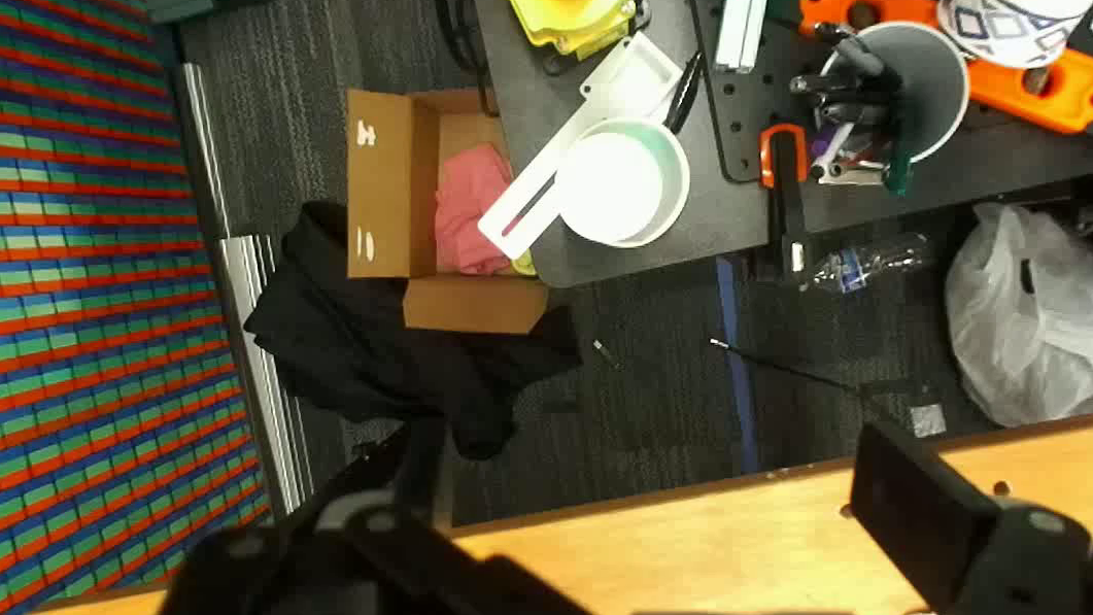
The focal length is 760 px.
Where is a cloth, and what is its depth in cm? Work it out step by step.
Location: (374, 368)
Edge pixels: (271, 279), (517, 392)
Size in the image = sqrt((517 - 271)^2 + (392 - 279)^2) = 271 px
True size ≈ 48.2 cm
Depth = focal length * true size / size in the image = 760 * 48.2 / 271 = 135.2 cm
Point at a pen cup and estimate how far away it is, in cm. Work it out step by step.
Location: (915, 48)
Edge pixels: (899, 22), (949, 138)
Size in the image = sqrt((949 - 899)^2 + (138 - 22)^2) = 126 px
True size ≈ 7.2 cm
Depth = focal length * true size / size in the image = 760 * 7.2 / 126 = 43.4 cm
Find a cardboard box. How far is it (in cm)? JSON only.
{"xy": [411, 129], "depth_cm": 117.7}
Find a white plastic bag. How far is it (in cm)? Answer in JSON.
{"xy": [1038, 335], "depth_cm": 110.3}
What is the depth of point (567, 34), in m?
0.485
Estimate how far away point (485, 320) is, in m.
1.236
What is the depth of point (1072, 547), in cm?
10.9
